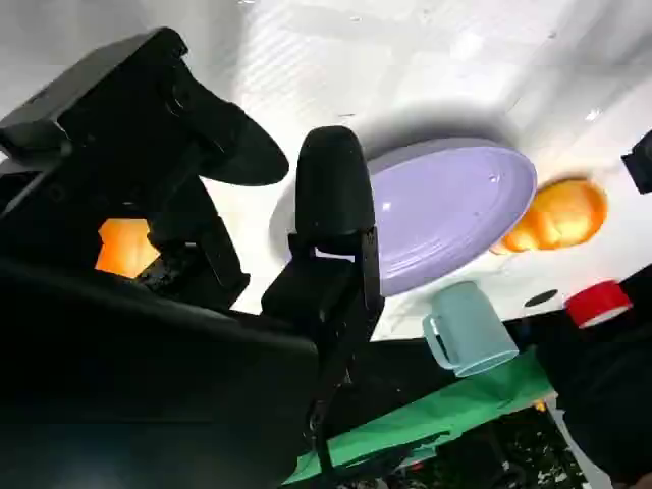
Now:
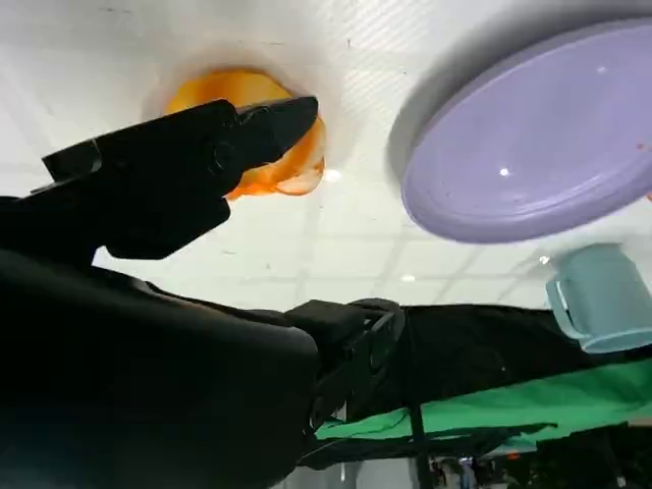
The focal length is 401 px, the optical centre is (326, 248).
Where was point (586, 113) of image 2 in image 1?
[432, 193]
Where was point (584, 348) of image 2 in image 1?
[457, 375]
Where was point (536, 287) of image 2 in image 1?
[415, 322]
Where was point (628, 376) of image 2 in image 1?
[499, 377]
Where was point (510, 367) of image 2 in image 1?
[406, 387]
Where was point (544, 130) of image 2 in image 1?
[402, 207]
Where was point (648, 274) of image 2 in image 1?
[500, 298]
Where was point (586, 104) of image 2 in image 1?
[431, 187]
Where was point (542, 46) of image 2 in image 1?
[389, 158]
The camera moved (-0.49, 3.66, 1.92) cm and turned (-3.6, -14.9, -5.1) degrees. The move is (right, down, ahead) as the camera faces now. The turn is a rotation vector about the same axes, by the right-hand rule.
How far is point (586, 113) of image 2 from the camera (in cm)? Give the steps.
In image 1: (432, 193)
Lens distortion: small
Without the rotation = (432, 193) rotated by (3.6, 14.9, 5.1) degrees = (563, 175)
Disparity in y = 175 - 113 = 62 px
Pixels from centre = 175 - 248 = -73 px
Depth = (focal length × move down - pixels from centre × move ahead) / disparity = (401 × 3.66 - (-73) × 1.92) / 62 = (1467.66 - (-140.16)) / 62 = 1607.82 / 62 = 25.9 cm
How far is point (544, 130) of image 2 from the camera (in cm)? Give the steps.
In image 1: (402, 207)
Lens distortion: small
Without the rotation = (402, 207) rotated by (3.6, 14.9, 5.1) degrees = (525, 189)
Disparity in y = 189 - 130 = 59 px
Pixels from centre = 189 - 248 = -59 px
Depth = (focal length × move down - pixels from centre × move ahead) / disparity = (401 × 3.66 - (-59) × 1.92) / 59 = (1467.66 - (-113.28)) / 59 = 1580.94 / 59 = 26.8 cm
